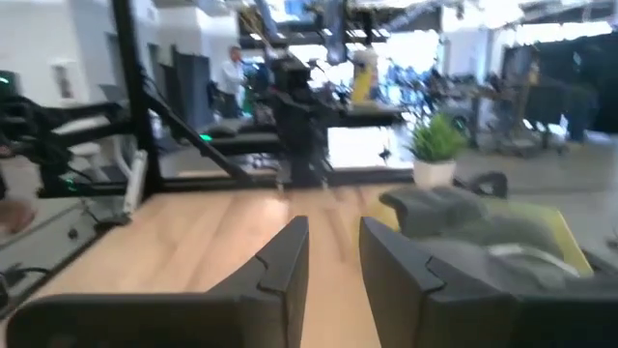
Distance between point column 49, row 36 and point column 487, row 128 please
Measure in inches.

~230.2 in

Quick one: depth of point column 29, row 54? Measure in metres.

~3.482 m

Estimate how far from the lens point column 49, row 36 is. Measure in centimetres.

~351.4 cm

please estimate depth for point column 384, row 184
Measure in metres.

~0.767 m

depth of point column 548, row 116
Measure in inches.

~174.2 in

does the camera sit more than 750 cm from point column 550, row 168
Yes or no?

no

